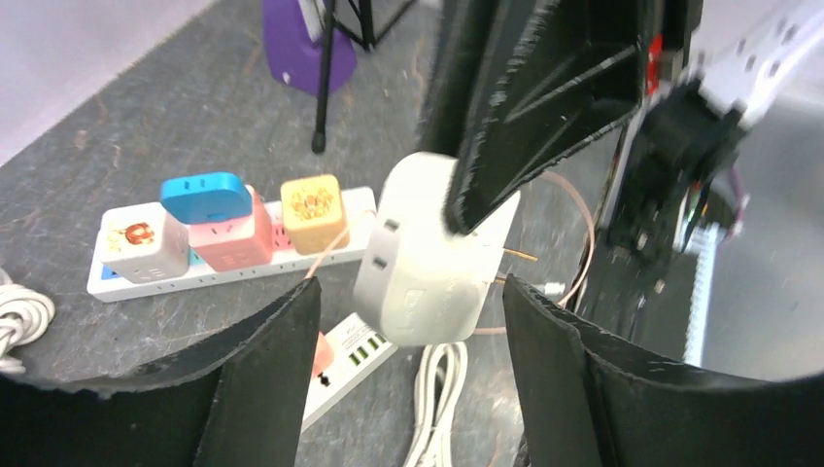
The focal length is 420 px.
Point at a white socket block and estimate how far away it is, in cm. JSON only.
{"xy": [141, 247], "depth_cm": 37.6}
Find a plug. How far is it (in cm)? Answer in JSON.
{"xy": [204, 198], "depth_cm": 34.8}
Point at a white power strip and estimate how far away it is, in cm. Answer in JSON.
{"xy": [361, 347], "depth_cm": 39.0}
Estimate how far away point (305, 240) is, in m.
0.411
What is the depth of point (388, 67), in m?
0.639
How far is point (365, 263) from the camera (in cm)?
13.7
